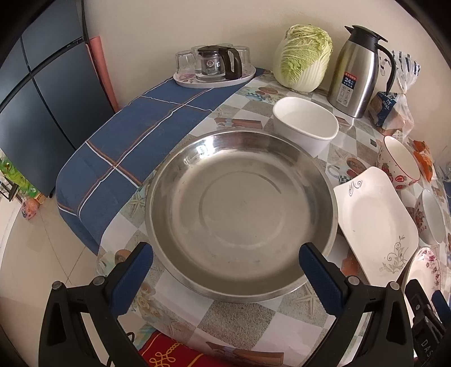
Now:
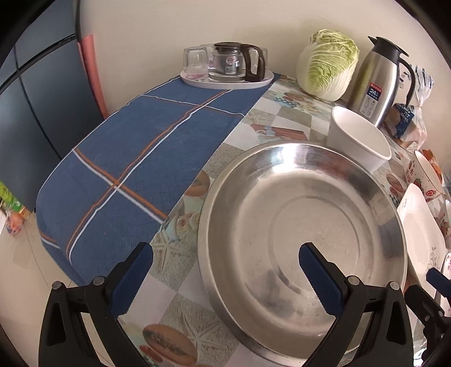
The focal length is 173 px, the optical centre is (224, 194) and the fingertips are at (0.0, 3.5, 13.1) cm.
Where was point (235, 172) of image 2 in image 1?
[181, 153]
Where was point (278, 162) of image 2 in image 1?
[220, 146]
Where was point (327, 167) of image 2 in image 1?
[266, 149]
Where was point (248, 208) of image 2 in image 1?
[192, 178]
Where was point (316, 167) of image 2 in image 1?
[256, 149]
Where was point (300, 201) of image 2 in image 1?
[234, 174]
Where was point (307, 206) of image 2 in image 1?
[239, 178]
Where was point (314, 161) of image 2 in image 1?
[253, 144]
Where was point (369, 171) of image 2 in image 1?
[308, 152]
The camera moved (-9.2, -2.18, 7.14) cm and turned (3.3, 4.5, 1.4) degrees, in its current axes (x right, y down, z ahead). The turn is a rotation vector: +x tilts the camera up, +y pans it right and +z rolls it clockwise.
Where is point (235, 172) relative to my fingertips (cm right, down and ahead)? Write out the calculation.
Same point in image 1: (181, 153)
Lens distortion: small
Without the rotation = (181, 153) rotated by (-3.3, -4.5, -1.4) degrees = (166, 164)
Parallax in x = 166 - 235 = -69 px
Pixels from centre = 166 - 224 = -58 px
Depth = (focal length · move right - pixels from centre · move ahead) / parallax = (173 · (-9.2) - (-58) · 7.14) / (-69) = (-1591.6 - (-414.12)) / (-69) = -1177.48 / (-69) = 17.1 cm
Right of the camera = (x - centre x) · depth / focal length = (235 - 224) · 17.1 / 173 = 1.1 cm
Down from the camera = (y - centre y) · depth / focal length = (172 - 194) · 17.1 / 173 = -2.2 cm
From the fingertips = (right, down, depth) - fingertips = (1.1, -2.2, 17.1) - (0.0, 3.5, 13.1) = (1.1, -5.7, 4.0) cm
Between the fingers? no
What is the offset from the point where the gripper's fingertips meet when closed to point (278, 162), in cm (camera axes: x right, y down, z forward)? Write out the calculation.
Same point in image 1: (220, 146)
Lens distortion: small
Without the rotation = (220, 146) rotated by (-3.3, -4.5, -1.4) degrees = (205, 157)
Parallax in x = 205 - 278 = -73 px
Pixels from centre = 205 - 224 = -19 px
Depth = (focal length · move right - pixels from centre · move ahead) / parallax = (173 · (-9.2) - (-19) · 7.14) / (-73) = (-1591.6 - (-135.66)) / (-73) = -1455.94 / (-73) = 19.9 cm
Right of the camera ≈ 6.5 cm
Down from the camera ≈ -3.8 cm
From the fingertips = (right, down, depth) - fingertips = (6.5, -3.8, 19.9) - (0.0, 3.5, 13.1) = (6.5, -7.3, 6.8) cm
Between the fingers? no
